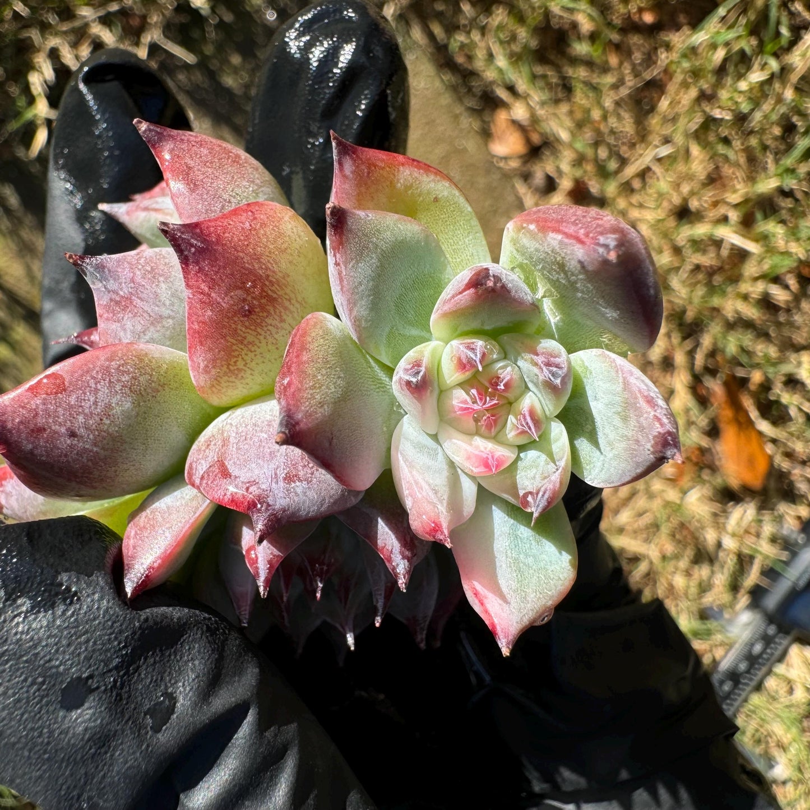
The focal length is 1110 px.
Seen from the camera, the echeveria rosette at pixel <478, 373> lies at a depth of 141 mm.
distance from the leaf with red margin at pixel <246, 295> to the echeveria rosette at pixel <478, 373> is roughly 31 mm
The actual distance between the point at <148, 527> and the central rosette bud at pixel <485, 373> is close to 49 mm.
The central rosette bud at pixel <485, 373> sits 140 mm from the camera.
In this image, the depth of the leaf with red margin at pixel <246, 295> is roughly 139 mm.
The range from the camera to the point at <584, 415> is 144 mm.
